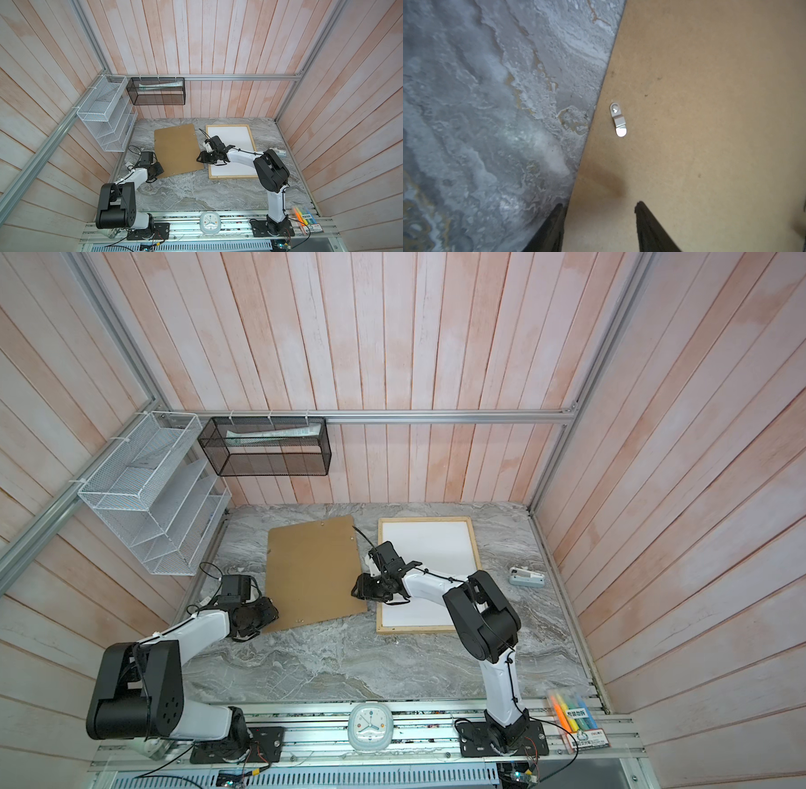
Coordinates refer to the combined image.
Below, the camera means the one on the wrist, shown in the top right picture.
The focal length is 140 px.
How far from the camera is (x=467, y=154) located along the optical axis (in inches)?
3.21

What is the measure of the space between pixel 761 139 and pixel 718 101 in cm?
6.7

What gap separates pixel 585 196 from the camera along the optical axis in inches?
3.95

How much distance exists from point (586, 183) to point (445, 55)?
0.351 feet

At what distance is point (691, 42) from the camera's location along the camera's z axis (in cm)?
11.5

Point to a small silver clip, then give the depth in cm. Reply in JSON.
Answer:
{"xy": [618, 119], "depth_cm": 10.2}

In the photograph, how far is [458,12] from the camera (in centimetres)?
7.7

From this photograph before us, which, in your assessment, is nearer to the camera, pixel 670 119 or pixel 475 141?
pixel 475 141

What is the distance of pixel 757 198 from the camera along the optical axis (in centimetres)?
14.2

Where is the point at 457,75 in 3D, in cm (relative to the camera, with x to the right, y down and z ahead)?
(-7.9, -2.8, 7.8)

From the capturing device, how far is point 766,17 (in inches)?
5.24

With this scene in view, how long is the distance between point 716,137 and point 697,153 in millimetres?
22

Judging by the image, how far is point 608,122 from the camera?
10.3cm

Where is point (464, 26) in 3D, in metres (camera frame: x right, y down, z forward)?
(-0.075, -0.054, 0.078)

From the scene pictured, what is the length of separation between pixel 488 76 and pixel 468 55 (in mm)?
13

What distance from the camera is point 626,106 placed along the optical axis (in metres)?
0.105

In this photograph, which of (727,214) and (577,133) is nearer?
(577,133)
